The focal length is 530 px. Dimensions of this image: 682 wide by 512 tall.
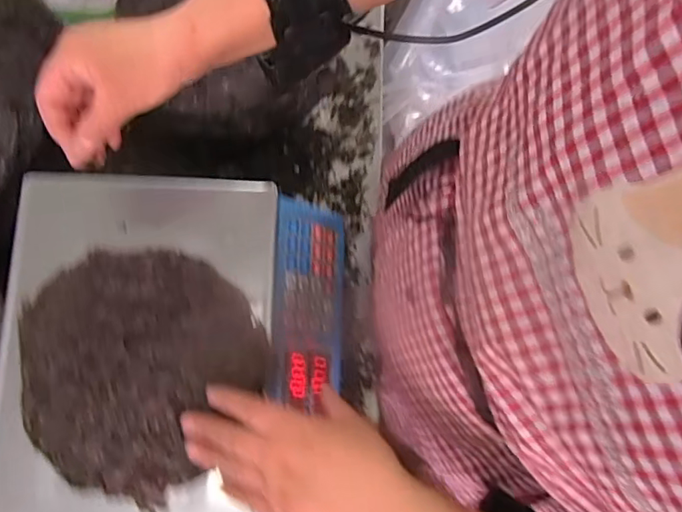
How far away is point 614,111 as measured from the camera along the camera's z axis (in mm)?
197

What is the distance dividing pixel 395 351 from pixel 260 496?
14.8 cm

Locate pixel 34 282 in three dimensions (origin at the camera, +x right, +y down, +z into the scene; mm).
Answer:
(-259, 22, 415)

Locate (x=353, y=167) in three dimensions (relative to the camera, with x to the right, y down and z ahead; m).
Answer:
(0.013, -0.114, 0.689)

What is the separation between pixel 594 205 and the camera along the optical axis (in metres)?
0.205

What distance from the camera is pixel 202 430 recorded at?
0.387 m

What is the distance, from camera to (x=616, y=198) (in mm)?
197

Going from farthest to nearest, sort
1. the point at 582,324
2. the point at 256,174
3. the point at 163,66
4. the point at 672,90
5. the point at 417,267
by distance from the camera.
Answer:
the point at 256,174
the point at 417,267
the point at 163,66
the point at 582,324
the point at 672,90

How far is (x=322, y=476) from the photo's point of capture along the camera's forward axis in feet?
1.096

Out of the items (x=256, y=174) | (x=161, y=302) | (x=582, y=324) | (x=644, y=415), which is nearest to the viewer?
(x=644, y=415)

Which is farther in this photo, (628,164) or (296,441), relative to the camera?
(296,441)

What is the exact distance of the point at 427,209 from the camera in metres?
0.384

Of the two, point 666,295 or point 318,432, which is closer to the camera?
point 666,295

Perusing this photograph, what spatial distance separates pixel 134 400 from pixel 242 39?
0.933 feet

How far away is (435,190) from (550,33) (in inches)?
6.11

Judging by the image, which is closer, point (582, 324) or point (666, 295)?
point (666, 295)

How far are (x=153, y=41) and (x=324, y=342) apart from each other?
30.7cm

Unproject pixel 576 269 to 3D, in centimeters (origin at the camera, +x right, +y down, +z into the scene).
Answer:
(9.0, 0.5, 21.9)

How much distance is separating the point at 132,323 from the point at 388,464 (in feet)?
0.751

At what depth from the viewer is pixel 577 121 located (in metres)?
0.212

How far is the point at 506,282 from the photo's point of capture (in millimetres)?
261

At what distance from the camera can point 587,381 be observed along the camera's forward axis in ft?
0.750

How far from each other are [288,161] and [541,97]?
1.492 ft
